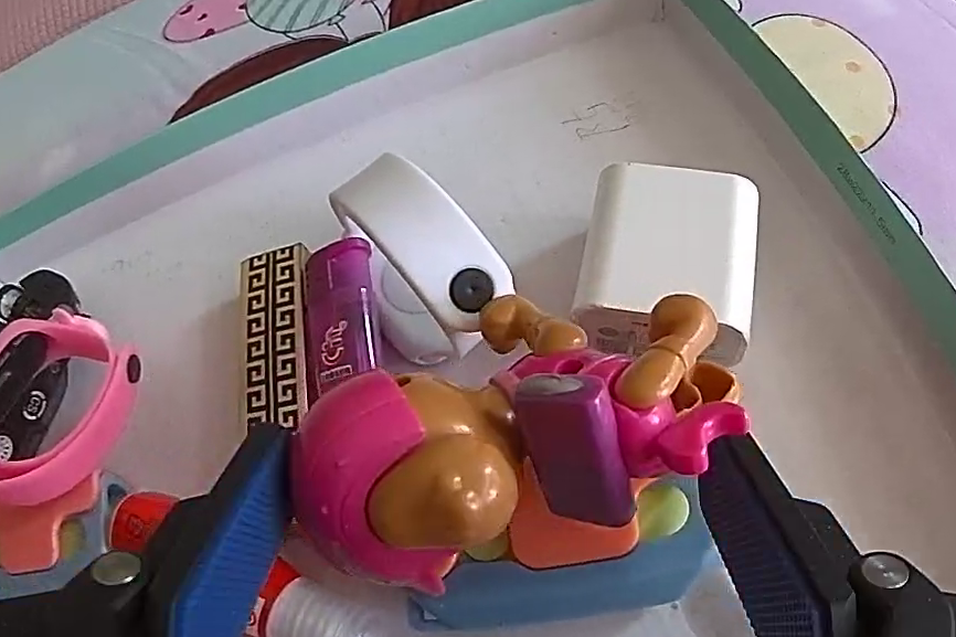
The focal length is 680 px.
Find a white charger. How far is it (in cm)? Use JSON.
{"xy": [667, 226], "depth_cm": 15.7}
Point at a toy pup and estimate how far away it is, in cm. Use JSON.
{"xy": [410, 471], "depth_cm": 9.5}
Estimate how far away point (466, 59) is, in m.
0.225
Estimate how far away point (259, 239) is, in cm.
21.2
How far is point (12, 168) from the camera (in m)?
0.268
